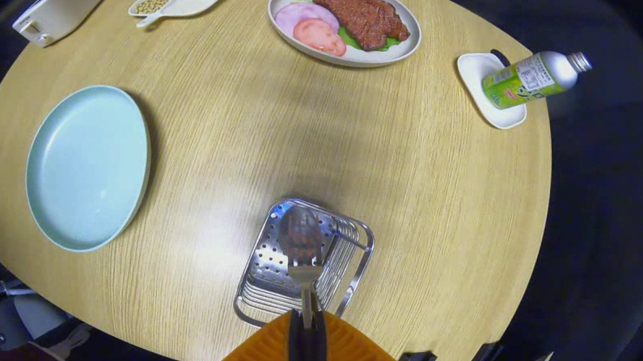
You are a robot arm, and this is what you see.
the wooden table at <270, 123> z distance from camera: 0.270m
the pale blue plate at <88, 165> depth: 0.215m
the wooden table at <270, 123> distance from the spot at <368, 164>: 0.116m
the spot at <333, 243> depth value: 0.263m
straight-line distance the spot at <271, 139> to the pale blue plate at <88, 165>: 0.220m
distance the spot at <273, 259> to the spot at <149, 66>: 0.302m
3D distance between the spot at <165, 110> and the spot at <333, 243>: 0.247m
